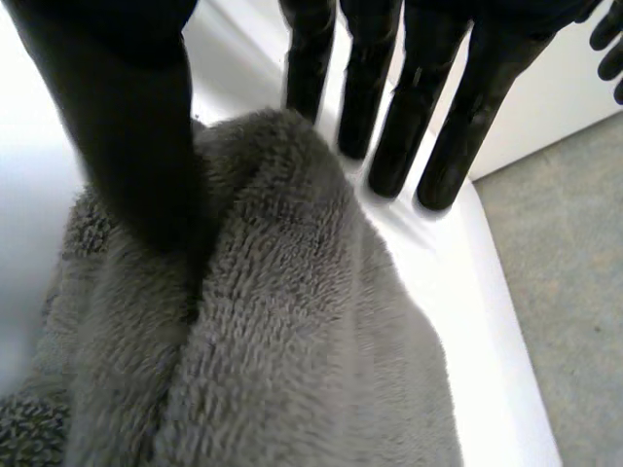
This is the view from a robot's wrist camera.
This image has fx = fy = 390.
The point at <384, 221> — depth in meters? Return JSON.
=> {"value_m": 0.378}
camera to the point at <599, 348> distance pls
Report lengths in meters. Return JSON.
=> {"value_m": 0.536}
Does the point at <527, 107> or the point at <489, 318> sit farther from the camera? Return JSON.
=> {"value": "point at <527, 107>"}
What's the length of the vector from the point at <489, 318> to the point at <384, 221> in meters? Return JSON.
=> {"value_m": 0.250}
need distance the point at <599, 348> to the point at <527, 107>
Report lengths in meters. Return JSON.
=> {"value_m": 0.409}
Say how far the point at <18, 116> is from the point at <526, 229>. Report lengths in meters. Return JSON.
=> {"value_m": 0.750}
